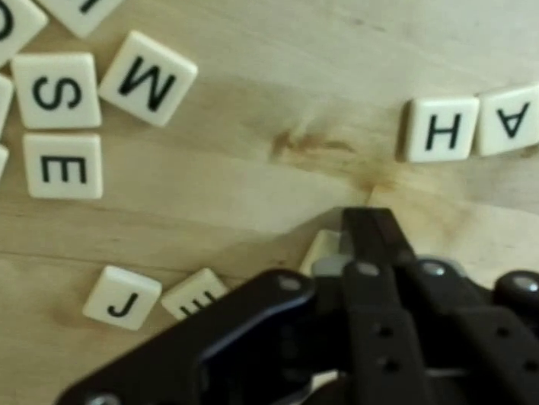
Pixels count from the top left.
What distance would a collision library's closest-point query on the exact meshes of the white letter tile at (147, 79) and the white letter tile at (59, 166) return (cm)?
1.1
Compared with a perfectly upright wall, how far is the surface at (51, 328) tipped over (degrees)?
90
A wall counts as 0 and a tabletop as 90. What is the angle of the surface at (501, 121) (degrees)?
88
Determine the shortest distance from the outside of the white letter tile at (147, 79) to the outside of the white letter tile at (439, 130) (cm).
5.9
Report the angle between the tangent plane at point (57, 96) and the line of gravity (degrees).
90
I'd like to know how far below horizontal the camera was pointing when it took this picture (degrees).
57
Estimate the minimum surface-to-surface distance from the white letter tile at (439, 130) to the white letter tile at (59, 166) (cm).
8.3
